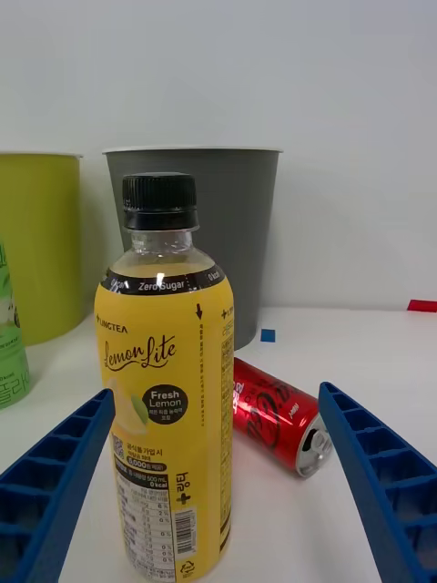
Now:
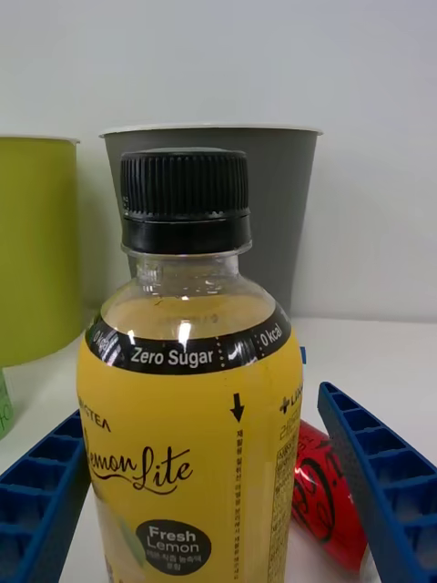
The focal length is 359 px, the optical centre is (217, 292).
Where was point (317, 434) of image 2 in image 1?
[269, 377]
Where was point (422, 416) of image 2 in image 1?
[363, 378]
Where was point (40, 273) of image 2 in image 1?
[50, 267]
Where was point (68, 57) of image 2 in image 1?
[73, 85]
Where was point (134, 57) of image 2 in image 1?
[129, 86]
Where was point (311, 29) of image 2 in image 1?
[276, 67]
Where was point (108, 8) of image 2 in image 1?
[108, 46]
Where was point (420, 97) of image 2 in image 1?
[366, 122]
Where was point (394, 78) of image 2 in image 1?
[344, 107]
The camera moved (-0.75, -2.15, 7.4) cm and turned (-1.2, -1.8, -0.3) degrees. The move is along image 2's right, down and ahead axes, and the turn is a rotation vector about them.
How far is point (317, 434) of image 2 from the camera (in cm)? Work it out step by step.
Same point in image 1: (269, 377)
Lens distortion: small
With the camera's turn undone = (269, 377) rotated by (1.2, 1.8, 0.3) degrees = (280, 370)
Disparity in y = 370 - 434 = -64 px
Pixels from centre = 370 - 292 = 78 px
Depth = (focal length × move down - pixels from centre × move ahead) / disparity = (359 × (-2.15) - 78 × 7.4) / (-64) = (-771.85 - 577.2) / (-64) = -1349.05 / (-64) = 21.1 cm
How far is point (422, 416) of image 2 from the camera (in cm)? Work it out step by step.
Same point in image 1: (363, 378)
Lens distortion: small
With the camera's turn undone = (363, 378) rotated by (1.2, 1.8, 0.3) degrees = (375, 372)
Disparity in x = 375 - 422 = -47 px
Pixels from centre = 375 - 217 = 158 px
Depth = (focal length × move right - pixels from centre × move ahead) / disparity = (359 × (-0.75) - 158 × 7.4) / (-47) = (-269.25 - 1169.2) / (-47) = -1438.45 / (-47) = 30.6 cm
